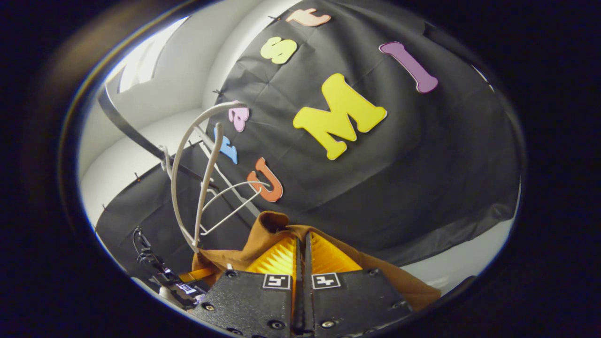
For this photo, is the spot at pixel (x=349, y=206) or the spot at pixel (x=376, y=122) closer to the camera? Answer in a sentence. Measured from the camera, the closer of the spot at pixel (x=349, y=206) and the spot at pixel (x=376, y=122) is the spot at pixel (x=376, y=122).
Does the camera see the spot at pixel (x=396, y=228) at a greater distance than the spot at pixel (x=229, y=218)? no
Need to know how much deeper the spot at pixel (x=213, y=229) is than the spot at pixel (x=297, y=92). Roughly is fine. Answer in a sentence. The additional distance from the camera to the spot at pixel (x=213, y=229), beyond the spot at pixel (x=297, y=92), is 360 millimetres.
Does the spot at pixel (x=413, y=215) sit beyond the 400 millimetres mark from the camera? yes
